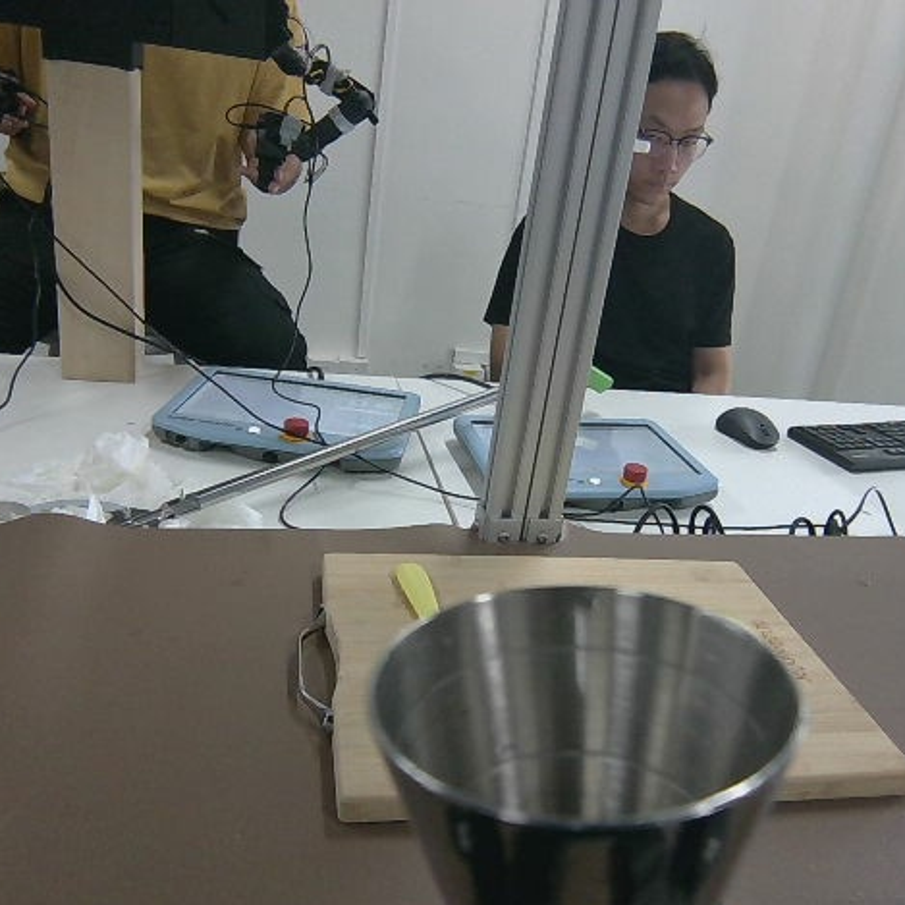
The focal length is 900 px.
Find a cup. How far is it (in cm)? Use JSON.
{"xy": [589, 753], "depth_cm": 15.0}
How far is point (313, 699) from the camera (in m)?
0.51
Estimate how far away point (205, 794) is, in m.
0.45
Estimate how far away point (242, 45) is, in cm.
107.9
